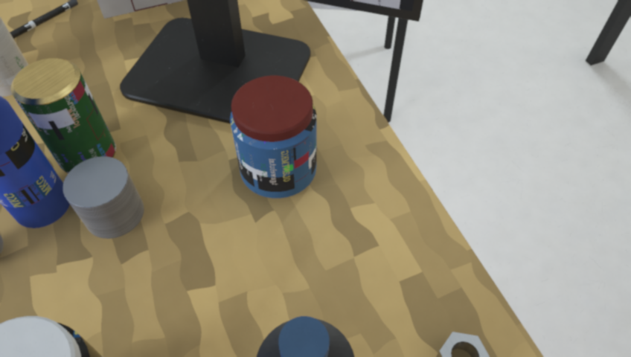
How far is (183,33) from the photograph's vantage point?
0.722 metres

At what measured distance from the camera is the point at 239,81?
26.10 inches

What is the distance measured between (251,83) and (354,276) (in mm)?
220

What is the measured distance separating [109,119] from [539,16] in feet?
6.319

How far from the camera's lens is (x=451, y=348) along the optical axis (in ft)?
1.465

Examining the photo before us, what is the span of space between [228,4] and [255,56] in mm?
102

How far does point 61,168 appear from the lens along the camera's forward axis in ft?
1.912

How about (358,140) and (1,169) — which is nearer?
(1,169)

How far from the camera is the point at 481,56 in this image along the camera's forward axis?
1916 millimetres

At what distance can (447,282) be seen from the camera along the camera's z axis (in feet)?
1.658

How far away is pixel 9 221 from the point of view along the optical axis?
0.548m

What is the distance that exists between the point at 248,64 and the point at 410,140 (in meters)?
1.064

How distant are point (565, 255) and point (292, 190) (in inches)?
44.99

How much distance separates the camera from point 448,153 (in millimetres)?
1636

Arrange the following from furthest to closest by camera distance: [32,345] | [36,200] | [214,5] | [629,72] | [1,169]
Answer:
[629,72] → [214,5] → [36,200] → [1,169] → [32,345]

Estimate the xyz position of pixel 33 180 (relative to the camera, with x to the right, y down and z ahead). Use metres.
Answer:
(-0.275, 0.002, 0.498)

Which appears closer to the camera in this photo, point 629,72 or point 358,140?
point 358,140

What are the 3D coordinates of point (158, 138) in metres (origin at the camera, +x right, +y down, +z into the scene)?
(-0.191, -0.048, 0.618)

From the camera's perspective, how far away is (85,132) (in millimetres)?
539

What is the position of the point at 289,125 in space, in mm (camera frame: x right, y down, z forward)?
(-24, -50, 483)

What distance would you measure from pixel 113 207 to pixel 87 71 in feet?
0.913

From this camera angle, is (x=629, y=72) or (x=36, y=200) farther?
(x=629, y=72)

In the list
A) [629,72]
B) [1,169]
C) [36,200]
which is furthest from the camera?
[629,72]
